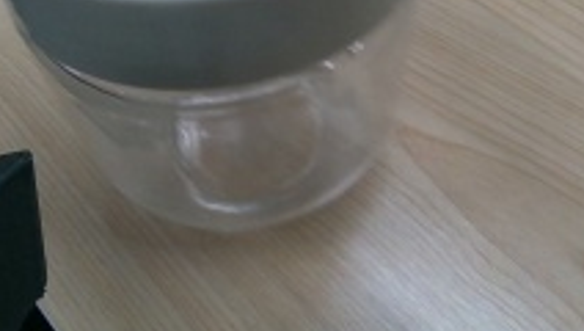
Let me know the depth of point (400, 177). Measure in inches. Close to 6.3in.
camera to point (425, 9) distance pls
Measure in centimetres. Estimated at 19.1cm.
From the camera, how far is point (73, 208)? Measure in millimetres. Looks like 158mm.
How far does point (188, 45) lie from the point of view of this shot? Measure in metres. I'd say 0.081m.
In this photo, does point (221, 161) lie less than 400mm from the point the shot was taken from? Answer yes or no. yes
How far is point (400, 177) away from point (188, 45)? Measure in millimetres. roughly 92mm
